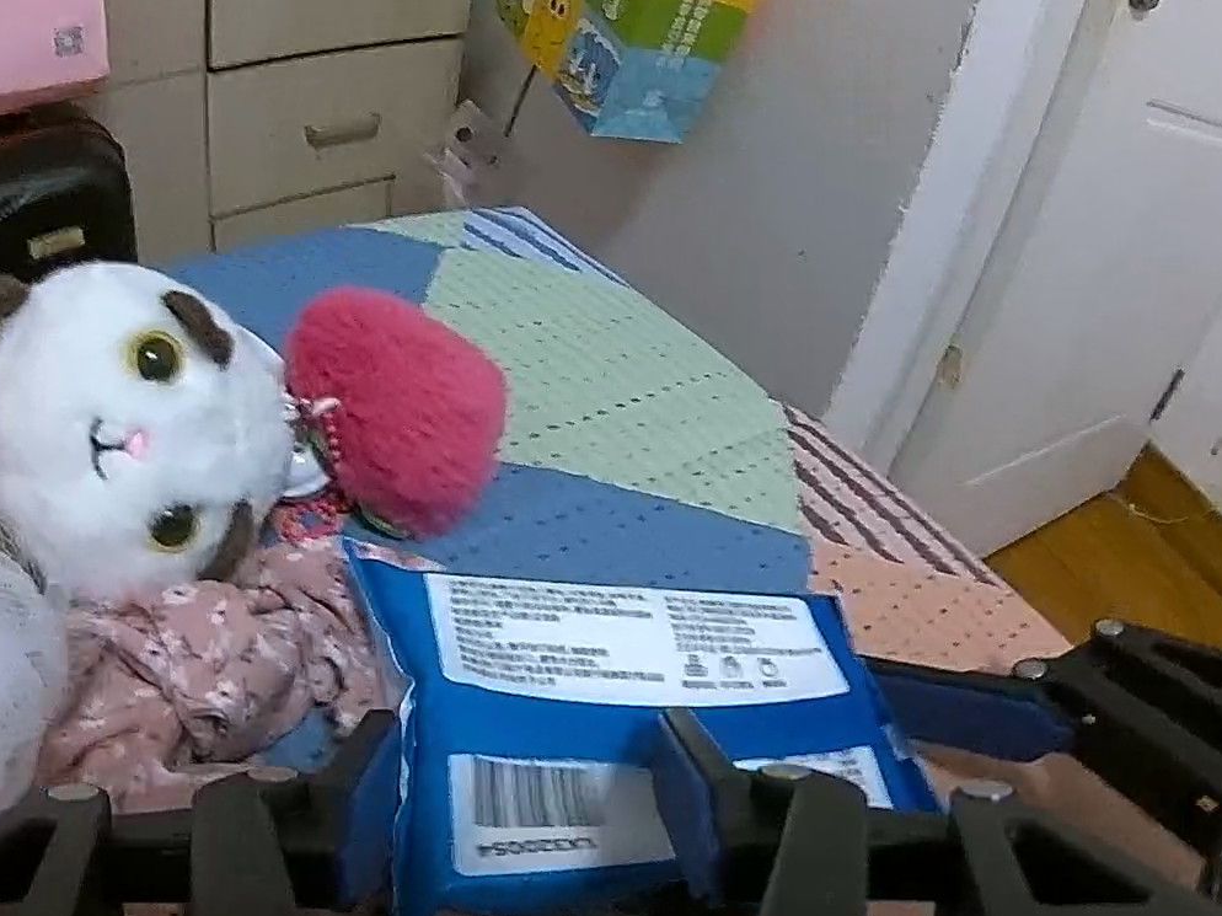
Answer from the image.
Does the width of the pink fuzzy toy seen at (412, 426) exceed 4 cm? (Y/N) Y
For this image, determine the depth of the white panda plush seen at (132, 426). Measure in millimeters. 160 mm
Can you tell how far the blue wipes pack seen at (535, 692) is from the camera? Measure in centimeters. 16.8 cm
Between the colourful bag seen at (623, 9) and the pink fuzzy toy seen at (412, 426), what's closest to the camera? the pink fuzzy toy
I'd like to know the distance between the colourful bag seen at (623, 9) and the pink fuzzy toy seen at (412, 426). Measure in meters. 0.626 m
